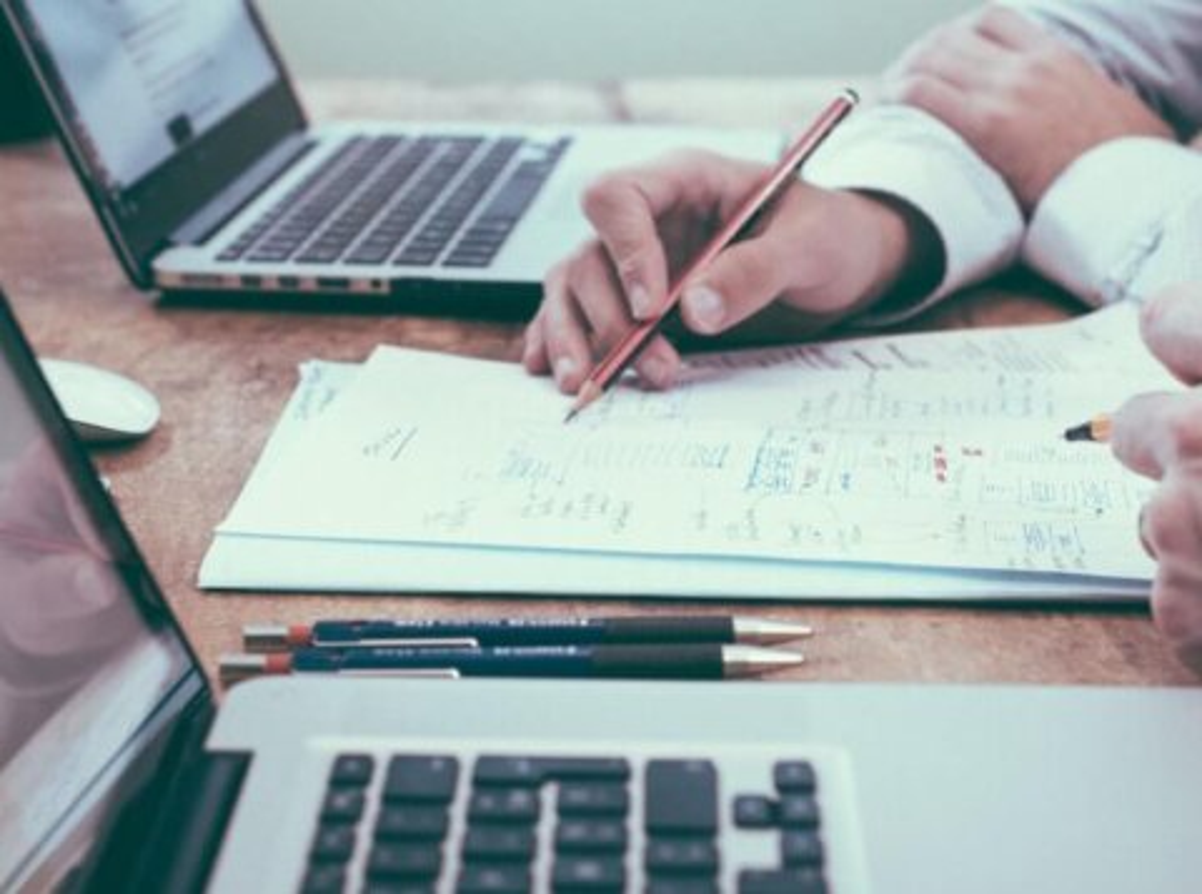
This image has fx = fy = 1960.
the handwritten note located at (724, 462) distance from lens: 58.1 centimeters
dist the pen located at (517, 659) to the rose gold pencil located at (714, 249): 20.2 centimeters
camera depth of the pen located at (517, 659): 49.2 centimeters
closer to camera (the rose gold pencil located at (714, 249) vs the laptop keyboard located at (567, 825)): The laptop keyboard
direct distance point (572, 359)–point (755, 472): 9.1 centimeters
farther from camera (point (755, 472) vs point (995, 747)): Point (755, 472)
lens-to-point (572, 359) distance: 63.9 centimeters
